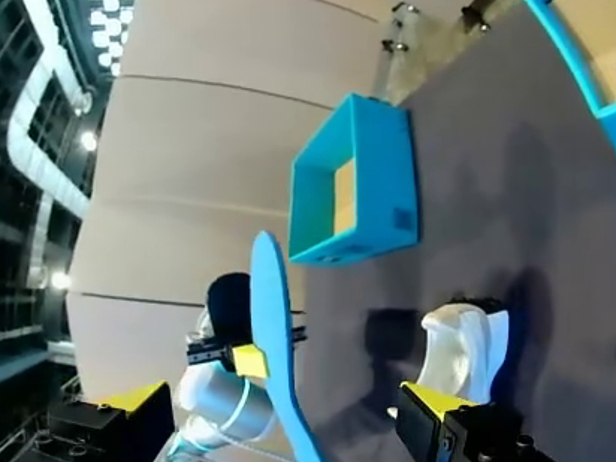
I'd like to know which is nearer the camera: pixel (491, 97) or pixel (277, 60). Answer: Pixel (491, 97).
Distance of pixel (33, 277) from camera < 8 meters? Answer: Yes.
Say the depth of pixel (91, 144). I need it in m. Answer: 4.82 meters.
